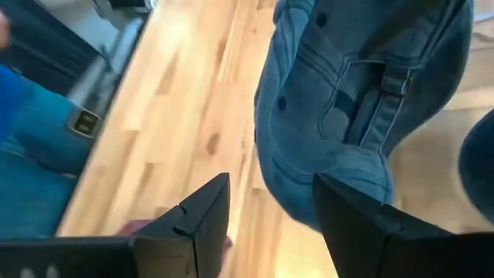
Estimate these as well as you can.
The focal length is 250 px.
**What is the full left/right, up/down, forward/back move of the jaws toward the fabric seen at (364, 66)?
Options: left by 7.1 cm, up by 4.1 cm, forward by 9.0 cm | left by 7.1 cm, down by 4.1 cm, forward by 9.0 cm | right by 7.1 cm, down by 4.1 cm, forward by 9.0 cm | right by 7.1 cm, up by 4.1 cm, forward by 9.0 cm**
right by 7.1 cm, up by 4.1 cm, forward by 9.0 cm

